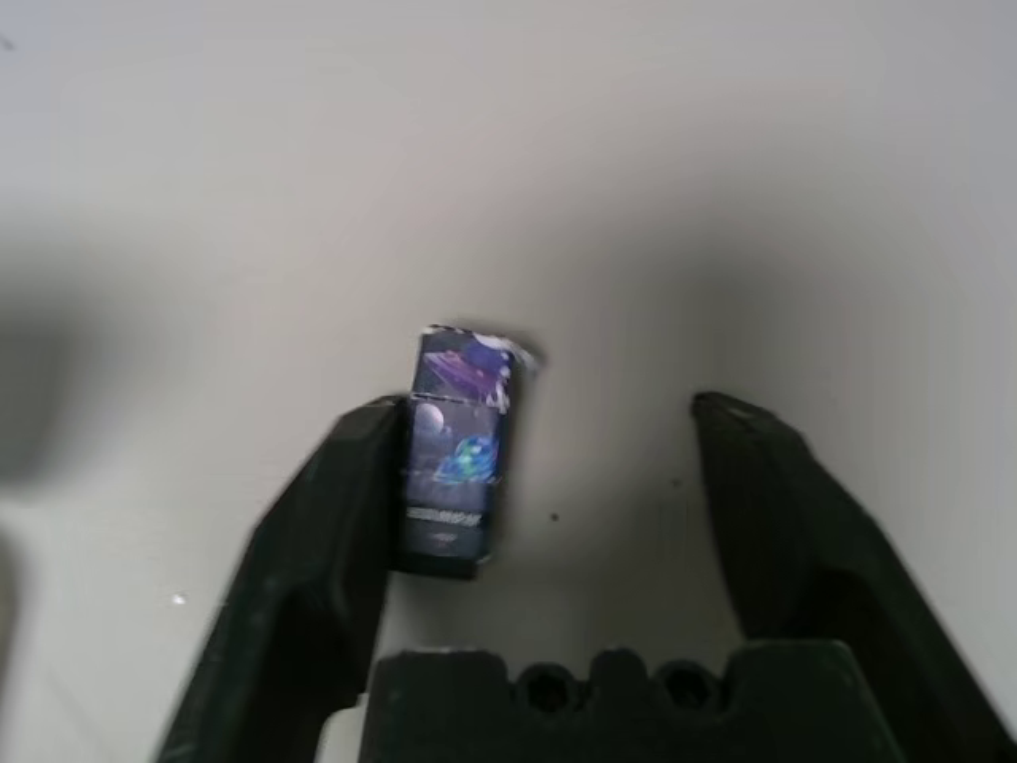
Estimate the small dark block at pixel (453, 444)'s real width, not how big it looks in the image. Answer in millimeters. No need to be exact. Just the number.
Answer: 17
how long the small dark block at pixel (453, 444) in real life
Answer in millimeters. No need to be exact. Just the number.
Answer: 42
